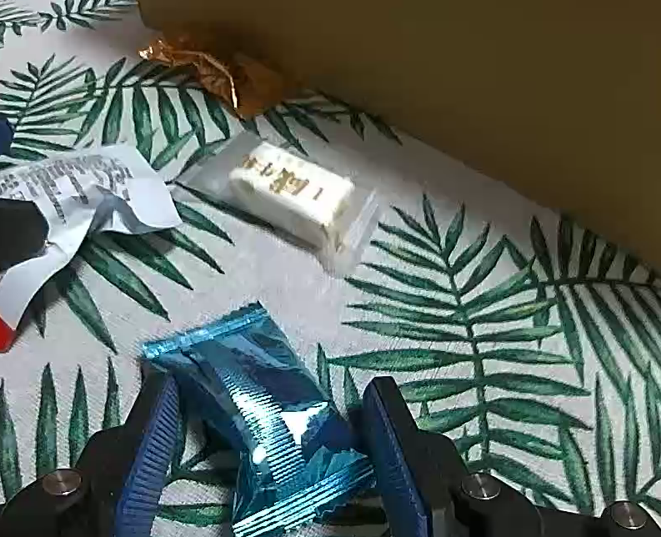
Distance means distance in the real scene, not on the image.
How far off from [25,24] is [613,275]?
1.128ft

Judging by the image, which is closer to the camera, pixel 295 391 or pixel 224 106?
pixel 295 391

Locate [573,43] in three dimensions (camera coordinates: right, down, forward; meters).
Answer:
(0.079, -0.070, 0.139)

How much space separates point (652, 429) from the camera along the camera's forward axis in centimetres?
13.5

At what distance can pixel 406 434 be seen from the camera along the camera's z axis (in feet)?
0.33

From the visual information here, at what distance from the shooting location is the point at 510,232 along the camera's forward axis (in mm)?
181

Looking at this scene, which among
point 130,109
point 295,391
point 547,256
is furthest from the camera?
point 130,109

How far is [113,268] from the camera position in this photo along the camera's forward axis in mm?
152

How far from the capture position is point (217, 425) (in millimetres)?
116

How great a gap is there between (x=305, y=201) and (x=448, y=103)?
73mm

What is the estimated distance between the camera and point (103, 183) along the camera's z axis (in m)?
0.15

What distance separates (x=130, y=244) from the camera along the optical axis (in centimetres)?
15.9

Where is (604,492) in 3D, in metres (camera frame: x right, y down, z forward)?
(0.081, 0.064, 0.124)

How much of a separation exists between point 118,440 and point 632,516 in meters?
0.10

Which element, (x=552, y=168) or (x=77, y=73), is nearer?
(x=552, y=168)

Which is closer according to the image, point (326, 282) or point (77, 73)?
point (326, 282)

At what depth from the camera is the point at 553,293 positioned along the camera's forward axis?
166 mm

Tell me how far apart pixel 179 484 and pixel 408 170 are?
13.8 centimetres

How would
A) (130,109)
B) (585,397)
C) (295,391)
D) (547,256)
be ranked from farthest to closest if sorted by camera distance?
1. (130,109)
2. (547,256)
3. (585,397)
4. (295,391)

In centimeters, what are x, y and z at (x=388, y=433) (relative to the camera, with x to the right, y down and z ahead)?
(1.2, 3.4, 10.1)

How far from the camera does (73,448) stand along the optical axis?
11.6 cm

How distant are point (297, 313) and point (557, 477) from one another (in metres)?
0.09

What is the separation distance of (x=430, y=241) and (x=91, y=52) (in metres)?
0.20
